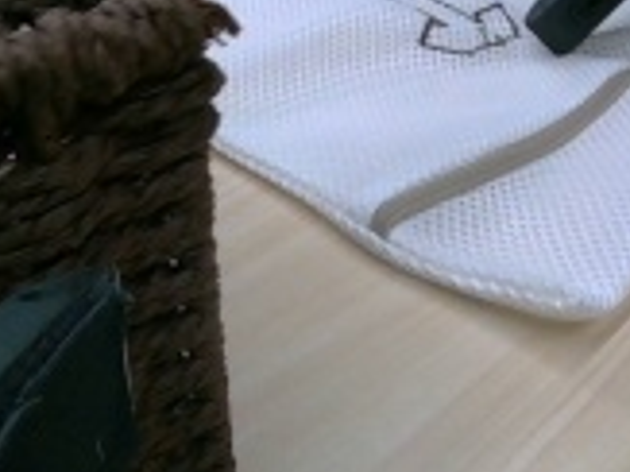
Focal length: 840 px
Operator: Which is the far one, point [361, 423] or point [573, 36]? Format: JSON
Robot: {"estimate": "point [573, 36]"}
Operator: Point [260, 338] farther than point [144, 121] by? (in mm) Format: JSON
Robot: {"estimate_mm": 114}
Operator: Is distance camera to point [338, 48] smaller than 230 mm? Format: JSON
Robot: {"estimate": false}
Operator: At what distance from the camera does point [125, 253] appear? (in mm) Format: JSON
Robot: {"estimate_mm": 139}
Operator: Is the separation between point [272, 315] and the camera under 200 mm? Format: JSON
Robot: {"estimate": false}
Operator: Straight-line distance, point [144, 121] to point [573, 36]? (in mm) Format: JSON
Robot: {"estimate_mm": 280}
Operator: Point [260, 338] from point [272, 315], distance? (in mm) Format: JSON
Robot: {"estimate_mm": 10}
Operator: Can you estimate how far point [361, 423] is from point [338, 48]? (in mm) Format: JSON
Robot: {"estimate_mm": 202}
